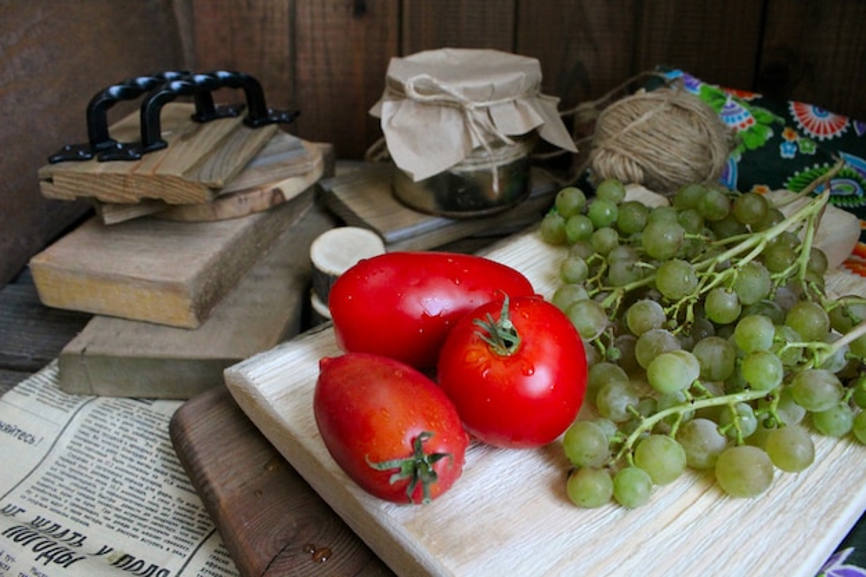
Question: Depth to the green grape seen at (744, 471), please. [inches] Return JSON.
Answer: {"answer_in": 18.5}

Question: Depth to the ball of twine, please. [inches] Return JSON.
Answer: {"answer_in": 26.4}

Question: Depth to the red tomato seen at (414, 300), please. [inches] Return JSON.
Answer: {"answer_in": 19.7}

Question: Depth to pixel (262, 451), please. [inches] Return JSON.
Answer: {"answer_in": 21.0}

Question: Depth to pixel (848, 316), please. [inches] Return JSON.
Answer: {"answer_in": 20.5}

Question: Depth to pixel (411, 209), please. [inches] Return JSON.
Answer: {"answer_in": 27.7}

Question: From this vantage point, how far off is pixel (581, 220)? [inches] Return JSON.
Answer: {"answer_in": 23.3}

